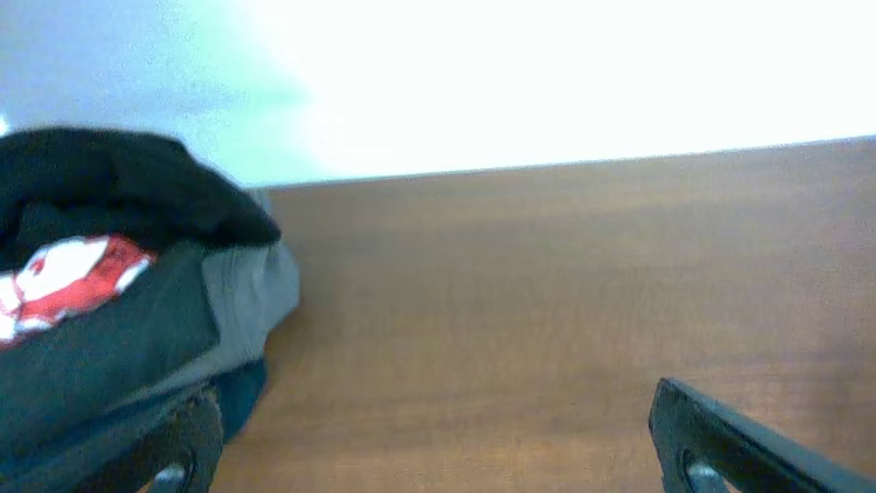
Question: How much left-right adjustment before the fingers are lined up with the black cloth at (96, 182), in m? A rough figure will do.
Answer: left by 0.22

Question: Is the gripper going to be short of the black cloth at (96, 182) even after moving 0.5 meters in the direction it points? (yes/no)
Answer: No.

